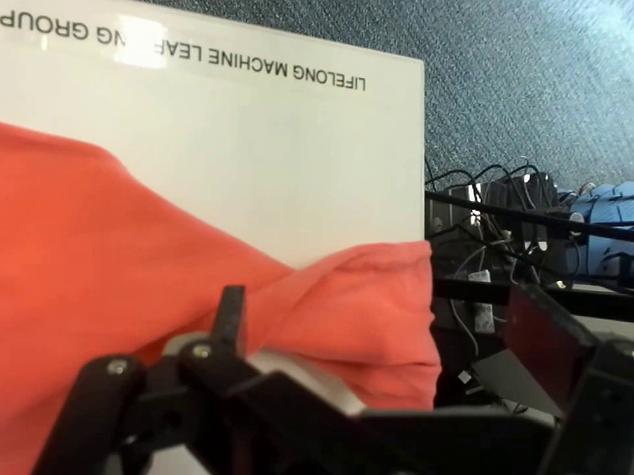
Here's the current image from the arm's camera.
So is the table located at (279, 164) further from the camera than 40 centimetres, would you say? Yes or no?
No
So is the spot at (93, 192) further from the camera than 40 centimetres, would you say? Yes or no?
No
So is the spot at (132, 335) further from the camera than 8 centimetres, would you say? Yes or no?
Yes
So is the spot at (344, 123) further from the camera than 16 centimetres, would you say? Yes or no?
Yes
